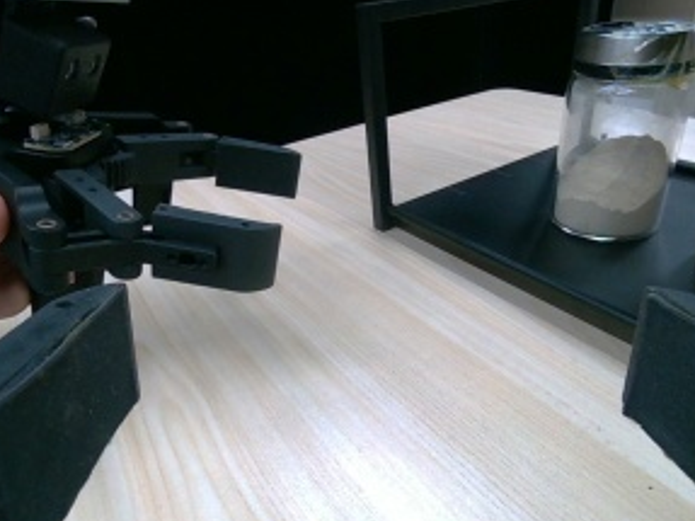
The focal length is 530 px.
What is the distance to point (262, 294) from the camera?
1.029 feet

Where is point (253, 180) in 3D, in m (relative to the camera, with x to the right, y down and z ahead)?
(-0.050, -0.042, 0.277)

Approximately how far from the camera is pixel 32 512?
0.208 feet

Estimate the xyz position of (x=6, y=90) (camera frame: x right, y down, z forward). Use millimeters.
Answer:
(-138, -69, 207)

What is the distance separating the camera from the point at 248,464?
0.682 feet

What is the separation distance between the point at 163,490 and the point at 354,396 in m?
0.088

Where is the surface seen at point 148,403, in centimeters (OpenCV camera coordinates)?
(-9.2, 6.6, 24.0)

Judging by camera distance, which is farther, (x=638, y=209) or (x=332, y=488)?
(x=638, y=209)

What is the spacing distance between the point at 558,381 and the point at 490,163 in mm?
267

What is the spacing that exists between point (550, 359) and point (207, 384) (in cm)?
16.2

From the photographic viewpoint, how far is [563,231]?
13.10 inches

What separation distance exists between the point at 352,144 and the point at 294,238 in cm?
21.3

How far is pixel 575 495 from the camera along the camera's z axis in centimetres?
18.7

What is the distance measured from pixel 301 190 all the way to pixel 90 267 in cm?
27.2

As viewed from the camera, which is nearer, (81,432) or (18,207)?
(81,432)

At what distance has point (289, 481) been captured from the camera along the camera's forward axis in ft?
0.654

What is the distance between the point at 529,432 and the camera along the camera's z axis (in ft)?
0.696

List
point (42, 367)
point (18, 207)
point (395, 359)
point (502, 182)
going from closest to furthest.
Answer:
point (42, 367)
point (18, 207)
point (395, 359)
point (502, 182)

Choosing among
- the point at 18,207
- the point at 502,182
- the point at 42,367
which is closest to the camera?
the point at 42,367

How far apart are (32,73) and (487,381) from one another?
0.230 metres

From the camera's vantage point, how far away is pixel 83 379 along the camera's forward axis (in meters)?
0.076

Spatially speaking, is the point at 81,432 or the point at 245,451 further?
the point at 245,451

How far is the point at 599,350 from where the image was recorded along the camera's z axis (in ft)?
0.823
